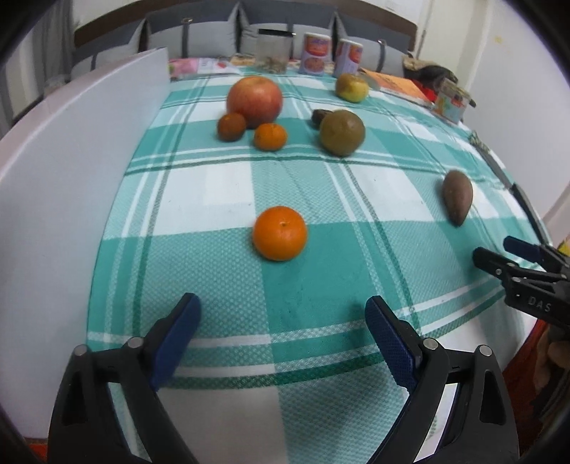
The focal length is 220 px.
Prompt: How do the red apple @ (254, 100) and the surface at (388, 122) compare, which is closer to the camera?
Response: The red apple @ (254, 100)

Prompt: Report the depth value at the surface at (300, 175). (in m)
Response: 0.186 m

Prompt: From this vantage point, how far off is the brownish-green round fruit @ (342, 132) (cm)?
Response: 18.8 cm

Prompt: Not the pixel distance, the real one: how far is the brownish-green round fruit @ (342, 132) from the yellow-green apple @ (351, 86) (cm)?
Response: 21.0 cm

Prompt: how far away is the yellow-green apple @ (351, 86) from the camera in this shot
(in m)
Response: 0.307 m

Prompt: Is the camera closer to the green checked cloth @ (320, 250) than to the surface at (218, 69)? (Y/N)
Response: Y

